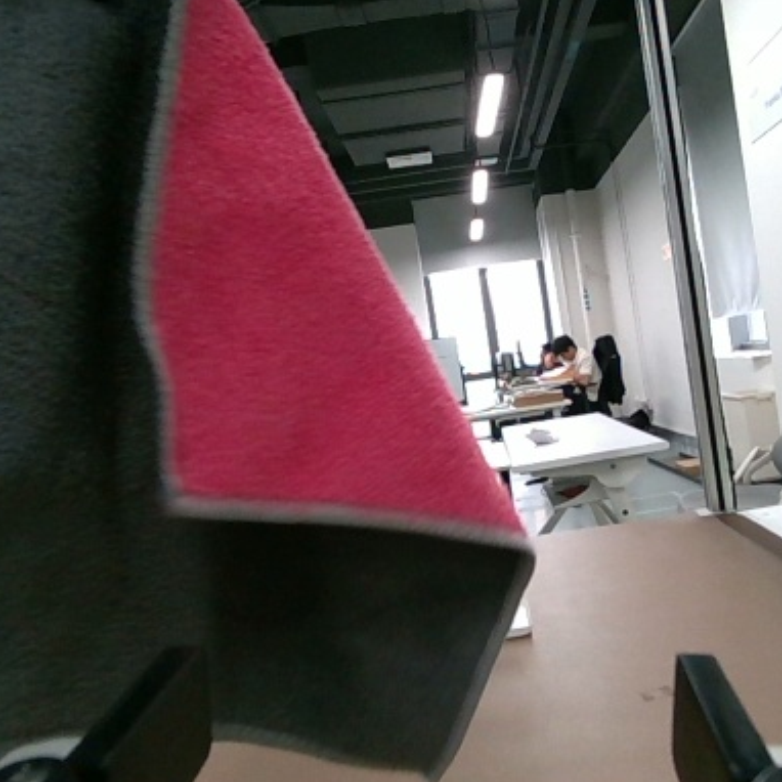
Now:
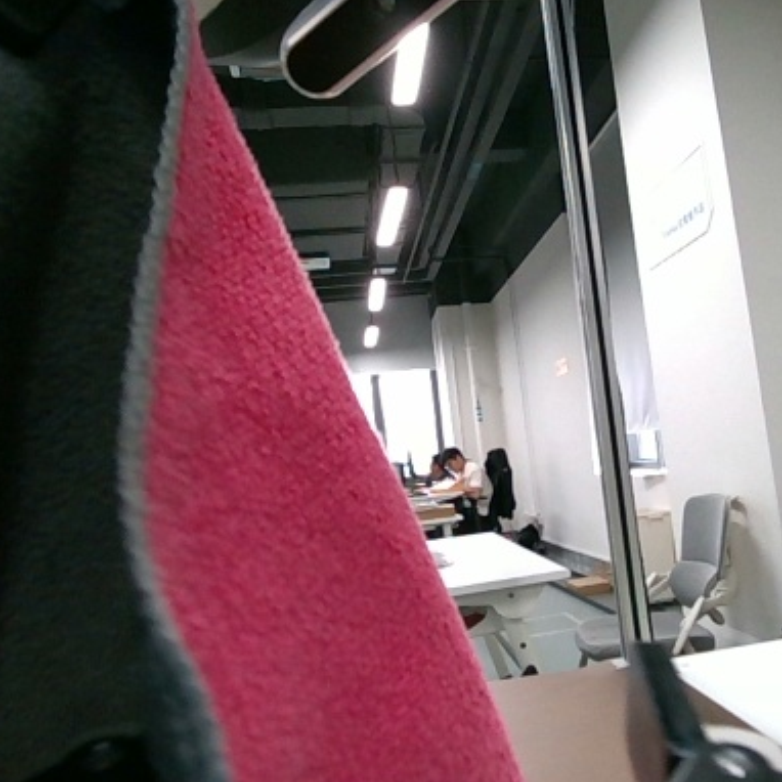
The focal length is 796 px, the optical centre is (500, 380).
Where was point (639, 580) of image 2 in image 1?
[721, 444]
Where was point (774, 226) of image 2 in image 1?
out of view
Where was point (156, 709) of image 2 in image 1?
on the gripper
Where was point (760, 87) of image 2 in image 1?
out of view
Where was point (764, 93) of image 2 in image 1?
out of view
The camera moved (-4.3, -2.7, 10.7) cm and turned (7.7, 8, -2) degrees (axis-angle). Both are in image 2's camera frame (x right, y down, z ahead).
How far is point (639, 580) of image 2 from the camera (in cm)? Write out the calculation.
Match in image 1: (721, 444)
Lens distortion: small
Without the rotation = (721, 444) rotated by (-7.7, -8, 2) degrees = (604, 556)
Shift in x = 604 - 639 = -35 px
Pixels from centre = 604 - 500 = 104 px
Depth = (focal length * move right - pixels from centre * move ahead) / shift = (796 * (-4.3) - 104 * 10.7) / (-35) = (-3422.8 - 1112.8) / (-35) = -4535.6 / (-35) = 129.6 cm
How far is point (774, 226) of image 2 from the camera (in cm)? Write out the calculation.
Match in image 1: out of view, so can't triangulate
Depth by eye: about 271.8 cm
